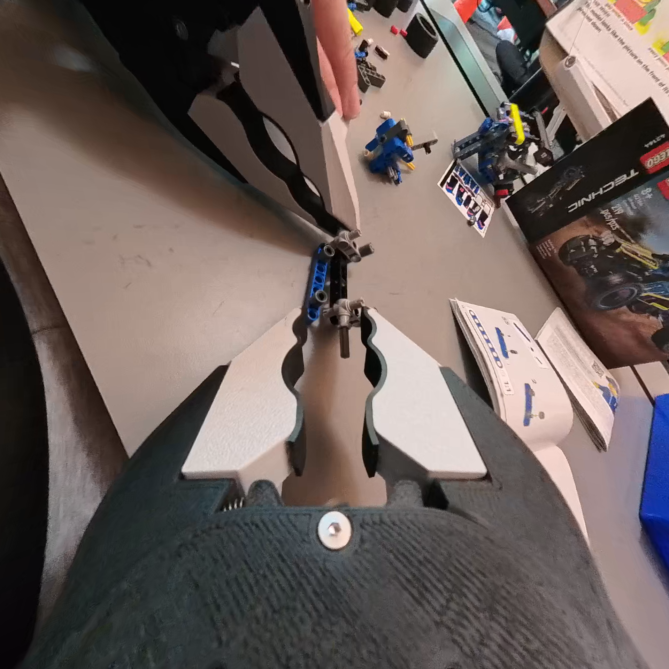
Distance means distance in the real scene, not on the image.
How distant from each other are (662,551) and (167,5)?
0.553 m

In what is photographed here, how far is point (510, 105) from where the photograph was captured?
0.312m

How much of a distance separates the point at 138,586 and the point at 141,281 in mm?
118

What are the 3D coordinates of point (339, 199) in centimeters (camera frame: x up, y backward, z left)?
(7.4, -15.4, -0.3)

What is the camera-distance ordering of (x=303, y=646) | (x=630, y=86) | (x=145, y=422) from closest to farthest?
(x=303, y=646)
(x=145, y=422)
(x=630, y=86)

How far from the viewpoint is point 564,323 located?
34.5cm

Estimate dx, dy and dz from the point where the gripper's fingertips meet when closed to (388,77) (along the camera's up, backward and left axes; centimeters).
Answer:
(27.8, -16.7, -6.2)

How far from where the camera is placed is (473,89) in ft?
1.523

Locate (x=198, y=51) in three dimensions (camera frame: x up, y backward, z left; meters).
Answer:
(0.122, -0.121, 0.059)

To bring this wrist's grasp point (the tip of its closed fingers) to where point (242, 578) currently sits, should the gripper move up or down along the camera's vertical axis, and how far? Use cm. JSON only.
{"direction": "down", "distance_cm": 5.3}

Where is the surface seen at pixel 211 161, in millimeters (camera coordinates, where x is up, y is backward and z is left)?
(101, -164, 72)

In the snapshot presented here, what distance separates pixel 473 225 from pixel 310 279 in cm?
23.6

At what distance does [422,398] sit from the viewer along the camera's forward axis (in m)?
0.081

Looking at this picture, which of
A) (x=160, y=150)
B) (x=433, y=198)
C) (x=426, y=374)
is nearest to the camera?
(x=426, y=374)

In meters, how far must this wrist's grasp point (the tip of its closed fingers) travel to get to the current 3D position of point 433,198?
0.209

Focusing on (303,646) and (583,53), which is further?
(583,53)

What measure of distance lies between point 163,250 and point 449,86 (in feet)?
1.627

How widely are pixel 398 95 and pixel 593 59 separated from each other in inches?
10.12

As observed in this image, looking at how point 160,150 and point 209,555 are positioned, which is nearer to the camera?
point 209,555

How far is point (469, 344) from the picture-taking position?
0.223m

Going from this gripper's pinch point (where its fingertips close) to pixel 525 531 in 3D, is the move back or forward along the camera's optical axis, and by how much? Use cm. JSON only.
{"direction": "back", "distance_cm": 9.9}

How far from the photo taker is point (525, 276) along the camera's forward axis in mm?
338

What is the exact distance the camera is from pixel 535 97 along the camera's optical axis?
716 mm

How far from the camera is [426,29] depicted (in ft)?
1.207

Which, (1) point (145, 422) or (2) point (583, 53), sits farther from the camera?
(2) point (583, 53)

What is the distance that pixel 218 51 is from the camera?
12.5 centimetres

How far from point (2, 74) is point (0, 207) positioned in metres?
0.064
